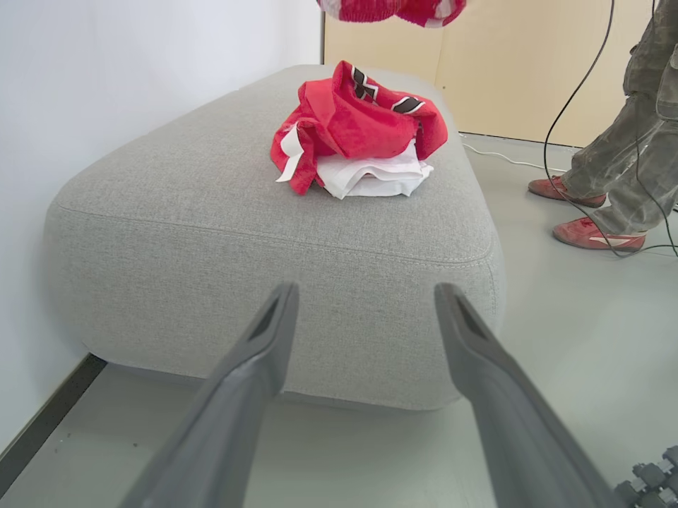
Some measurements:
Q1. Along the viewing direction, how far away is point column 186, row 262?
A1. 36.2 centimetres

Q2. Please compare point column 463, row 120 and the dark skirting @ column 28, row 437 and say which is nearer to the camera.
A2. the dark skirting @ column 28, row 437

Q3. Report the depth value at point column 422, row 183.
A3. 39.2 centimetres

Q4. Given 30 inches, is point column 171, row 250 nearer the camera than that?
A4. yes

